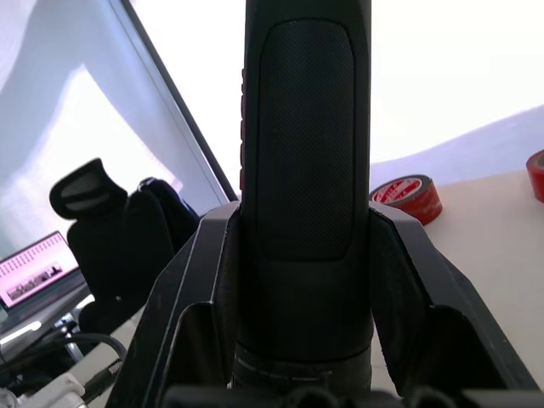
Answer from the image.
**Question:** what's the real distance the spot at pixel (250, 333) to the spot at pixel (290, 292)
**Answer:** 15 mm

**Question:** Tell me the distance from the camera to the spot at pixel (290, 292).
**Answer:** 80 mm

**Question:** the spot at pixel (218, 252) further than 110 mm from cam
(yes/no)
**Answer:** no

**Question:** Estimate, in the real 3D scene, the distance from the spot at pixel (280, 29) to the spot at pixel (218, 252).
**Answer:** 52 mm

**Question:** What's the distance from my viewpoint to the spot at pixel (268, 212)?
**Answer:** 79 mm

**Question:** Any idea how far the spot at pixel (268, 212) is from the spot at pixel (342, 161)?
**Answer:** 21 mm

